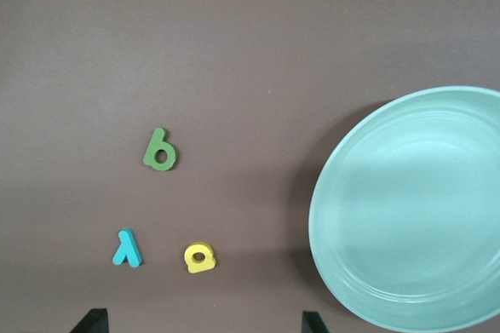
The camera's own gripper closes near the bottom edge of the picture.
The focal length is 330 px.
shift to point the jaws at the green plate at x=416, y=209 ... right 16.8 centimeters; up 3.8 centimeters
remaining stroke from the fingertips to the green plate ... 11.3 centimeters
